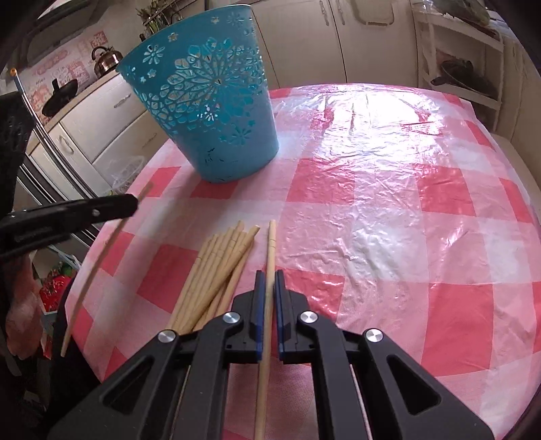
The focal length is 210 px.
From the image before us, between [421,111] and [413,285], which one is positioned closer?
[413,285]

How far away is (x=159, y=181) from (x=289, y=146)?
0.183m

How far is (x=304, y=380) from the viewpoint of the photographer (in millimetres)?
89

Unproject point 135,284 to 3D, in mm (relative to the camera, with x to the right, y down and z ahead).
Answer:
(-129, 55, 163)

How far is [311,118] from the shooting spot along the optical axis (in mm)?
240

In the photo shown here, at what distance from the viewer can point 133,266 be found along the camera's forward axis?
17.7cm

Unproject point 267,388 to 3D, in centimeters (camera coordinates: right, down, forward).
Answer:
(-0.1, 9.1, 9.1)

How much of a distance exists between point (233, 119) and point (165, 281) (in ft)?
0.480

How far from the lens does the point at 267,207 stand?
17.2cm

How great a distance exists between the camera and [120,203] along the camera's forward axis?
12.7 cm

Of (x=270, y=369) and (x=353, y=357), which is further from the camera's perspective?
(x=270, y=369)

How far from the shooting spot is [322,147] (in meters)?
0.199

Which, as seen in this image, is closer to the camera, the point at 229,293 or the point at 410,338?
the point at 410,338

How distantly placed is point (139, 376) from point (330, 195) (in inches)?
6.53

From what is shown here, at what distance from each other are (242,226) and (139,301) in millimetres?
117

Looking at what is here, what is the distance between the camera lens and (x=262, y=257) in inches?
5.72

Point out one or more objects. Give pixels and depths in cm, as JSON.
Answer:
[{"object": "blue basket", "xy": [206, 114], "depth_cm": 14.2}]

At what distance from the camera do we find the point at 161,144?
46.52 inches
